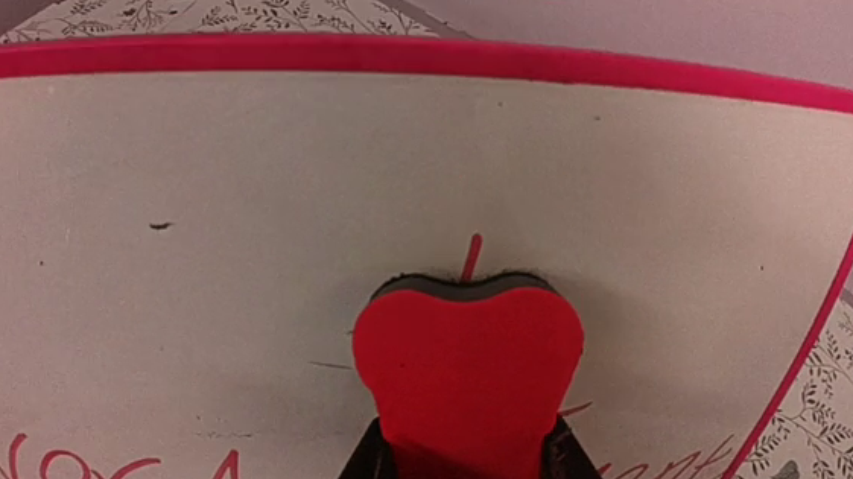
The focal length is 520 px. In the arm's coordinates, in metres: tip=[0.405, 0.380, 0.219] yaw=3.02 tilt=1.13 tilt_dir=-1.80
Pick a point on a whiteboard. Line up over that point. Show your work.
Whiteboard: at (196, 206)
Going straight down, the gripper lands at: (468, 438)
Error right in the picture ≈ -0.053 m
Error up in the picture ≈ 0.030 m
Picture right, in the arm's axes = (cos(yaw), sin(yaw)) = (cos(3.02), sin(3.02)) = (-0.993, 0.121)
Picture up, in the arm's axes = (-sin(yaw), cos(yaw)) = (-0.121, -0.993)
Move = error right × picture right + error up × picture up = -0.053 × (-0.993, 0.121) + 0.030 × (-0.121, -0.993) = (0.049, -0.036) m
New position = tip + move = (0.405, 0.380) + (0.049, -0.036) = (0.454, 0.344) m
Length of the move = √(0.049² + (-0.036)²) = 0.061 m
Already lined up (within 0.02 m)? 0.061 ≥ 0.02, so no
